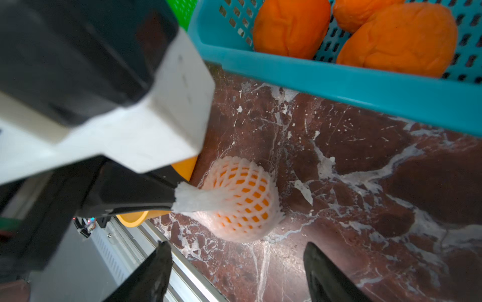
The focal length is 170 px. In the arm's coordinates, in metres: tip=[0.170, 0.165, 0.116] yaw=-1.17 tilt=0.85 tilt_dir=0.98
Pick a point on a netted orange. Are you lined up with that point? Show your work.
Netted orange: at (242, 201)
Where the gripper would land if it went straight down: (274, 229)
Error right in the image ~ -0.014 m
Error up in the image ~ 0.022 m
Image right, in the arm's axes = (cos(yaw), sin(yaw)) = (cos(-1.17), sin(-1.17)) = (0.390, -0.921)
Image up, in the arm's axes = (-sin(yaw), cos(yaw)) = (0.921, 0.390)
Move = error right * image right + error up * image up = -0.014 * (0.390, -0.921) + 0.022 * (0.921, 0.390) = (0.015, 0.021) m
Goal = tip + move = (0.170, 0.165) + (0.015, 0.021) = (0.185, 0.186) m
Distance to move = sqrt(0.015**2 + 0.021**2) = 0.026 m
Lined up (within 0.02 m)? 0.026 >= 0.02, so no
